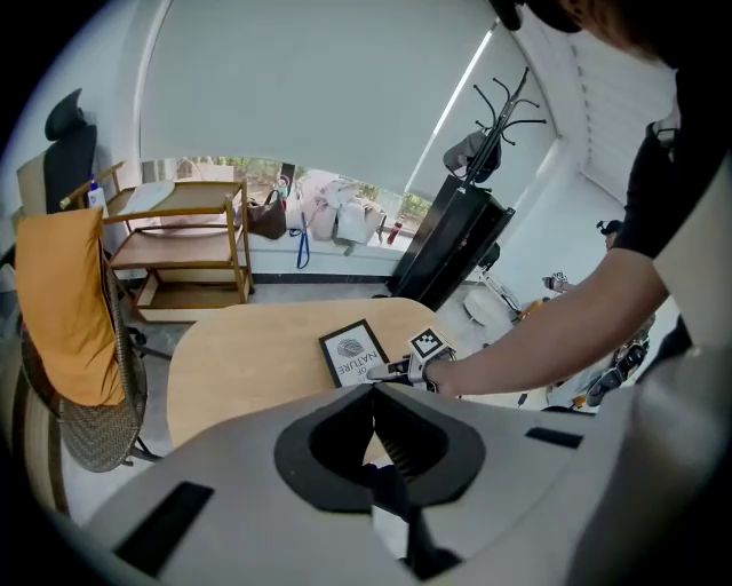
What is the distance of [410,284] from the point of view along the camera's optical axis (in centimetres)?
120.3

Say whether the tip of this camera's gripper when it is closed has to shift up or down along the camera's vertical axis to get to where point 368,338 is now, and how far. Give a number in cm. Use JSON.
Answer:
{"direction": "down", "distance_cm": 6.8}

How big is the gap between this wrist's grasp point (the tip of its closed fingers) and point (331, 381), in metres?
0.38

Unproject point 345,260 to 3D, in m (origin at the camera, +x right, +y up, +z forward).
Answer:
(-0.164, 0.252, 1.225)

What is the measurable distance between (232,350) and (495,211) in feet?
4.32

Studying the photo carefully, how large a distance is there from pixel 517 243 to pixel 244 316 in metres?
3.06

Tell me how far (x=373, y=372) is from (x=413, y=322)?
0.37 m

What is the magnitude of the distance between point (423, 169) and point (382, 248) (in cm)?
68.8

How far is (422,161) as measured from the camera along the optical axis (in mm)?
1043

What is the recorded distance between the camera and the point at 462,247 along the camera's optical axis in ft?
3.30

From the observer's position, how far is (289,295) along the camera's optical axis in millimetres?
1123

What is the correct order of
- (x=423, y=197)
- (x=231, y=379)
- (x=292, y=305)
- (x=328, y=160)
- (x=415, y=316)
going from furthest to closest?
(x=423, y=197)
(x=328, y=160)
(x=415, y=316)
(x=292, y=305)
(x=231, y=379)

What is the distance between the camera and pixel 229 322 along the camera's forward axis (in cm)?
41.4

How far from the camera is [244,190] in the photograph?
57.4cm

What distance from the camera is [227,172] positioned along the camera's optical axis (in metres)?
0.78

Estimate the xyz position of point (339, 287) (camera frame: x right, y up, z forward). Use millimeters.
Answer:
(-234, 58, 1353)

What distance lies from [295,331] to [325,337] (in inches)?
3.62

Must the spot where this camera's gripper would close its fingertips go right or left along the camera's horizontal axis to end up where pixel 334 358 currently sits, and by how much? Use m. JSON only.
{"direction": "left", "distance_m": 0.101}

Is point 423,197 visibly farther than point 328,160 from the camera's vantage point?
Yes

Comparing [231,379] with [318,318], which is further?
[318,318]

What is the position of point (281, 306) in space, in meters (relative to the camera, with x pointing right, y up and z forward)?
(-0.281, -0.036, 0.524)

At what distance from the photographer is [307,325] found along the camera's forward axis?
1.681 ft

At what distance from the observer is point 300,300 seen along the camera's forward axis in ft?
3.71

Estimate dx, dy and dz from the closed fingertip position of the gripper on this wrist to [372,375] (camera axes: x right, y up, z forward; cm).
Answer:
(0.1, -14.0, 28.1)

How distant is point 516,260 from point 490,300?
1.22 m

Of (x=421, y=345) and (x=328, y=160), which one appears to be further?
(x=328, y=160)

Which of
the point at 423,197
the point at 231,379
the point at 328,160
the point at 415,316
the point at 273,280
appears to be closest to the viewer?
the point at 231,379
